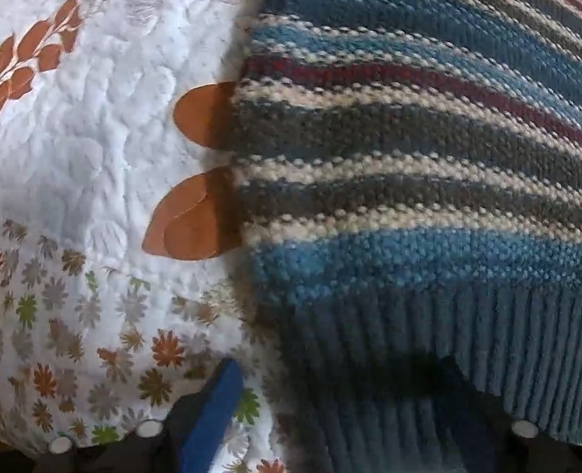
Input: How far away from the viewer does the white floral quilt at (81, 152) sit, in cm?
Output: 12
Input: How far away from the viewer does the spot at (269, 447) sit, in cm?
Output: 12
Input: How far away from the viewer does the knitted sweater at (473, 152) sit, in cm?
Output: 11
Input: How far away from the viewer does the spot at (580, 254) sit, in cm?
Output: 10
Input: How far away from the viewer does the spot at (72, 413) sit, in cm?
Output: 12
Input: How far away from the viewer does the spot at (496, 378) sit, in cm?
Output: 10
